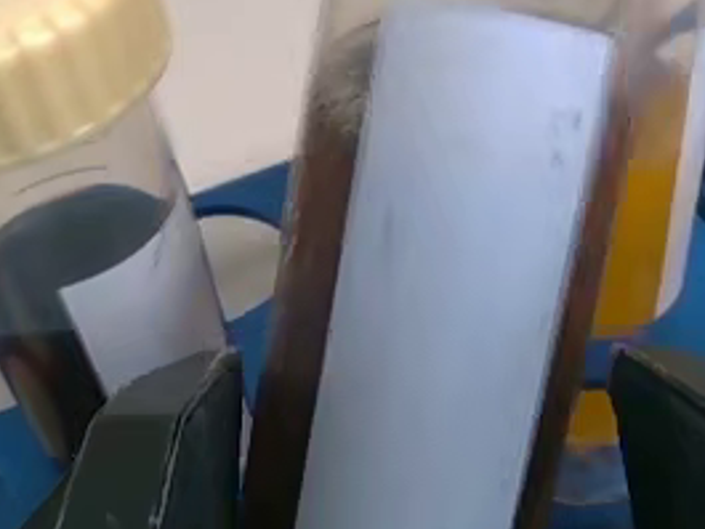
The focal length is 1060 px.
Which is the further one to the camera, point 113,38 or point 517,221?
point 113,38

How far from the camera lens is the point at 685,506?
86 mm

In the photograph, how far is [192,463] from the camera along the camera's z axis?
0.281 feet

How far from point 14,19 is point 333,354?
0.136 feet

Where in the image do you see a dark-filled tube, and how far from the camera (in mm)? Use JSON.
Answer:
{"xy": [450, 423], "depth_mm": 83}

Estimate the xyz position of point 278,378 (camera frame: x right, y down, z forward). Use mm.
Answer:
(-6, 10, 91)

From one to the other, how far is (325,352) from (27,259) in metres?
0.037

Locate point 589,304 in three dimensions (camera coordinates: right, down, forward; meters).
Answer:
(0.020, 0.003, 0.088)

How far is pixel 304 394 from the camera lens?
0.088 m

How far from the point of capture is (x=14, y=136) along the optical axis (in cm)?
9.5

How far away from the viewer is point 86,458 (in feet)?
0.271

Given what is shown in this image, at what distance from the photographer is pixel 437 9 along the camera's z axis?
7.5 centimetres

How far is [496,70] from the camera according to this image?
74mm

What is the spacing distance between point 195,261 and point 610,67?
54 mm

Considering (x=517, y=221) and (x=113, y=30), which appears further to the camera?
(x=113, y=30)

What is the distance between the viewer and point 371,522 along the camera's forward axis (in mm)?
85
